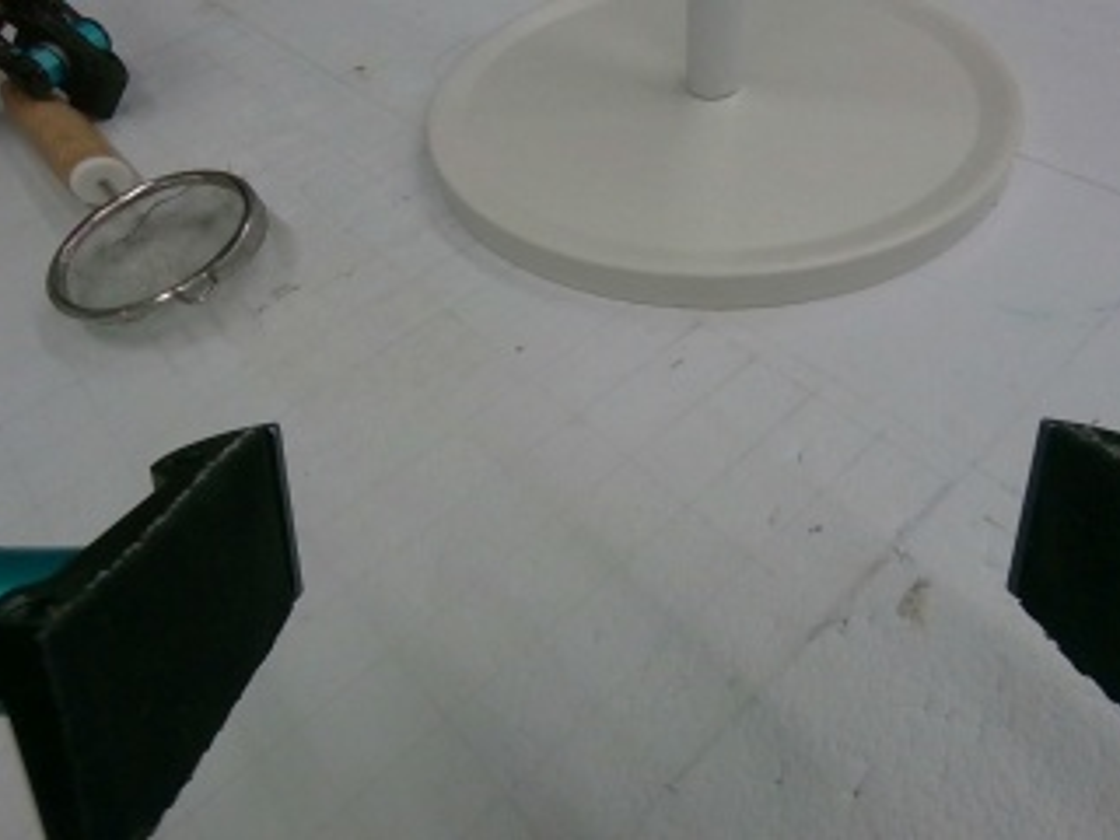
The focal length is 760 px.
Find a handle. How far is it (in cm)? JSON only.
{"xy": [78, 152], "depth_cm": 27.4}
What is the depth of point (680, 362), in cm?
20.7
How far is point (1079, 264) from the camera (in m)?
0.217
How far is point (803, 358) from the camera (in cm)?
20.4
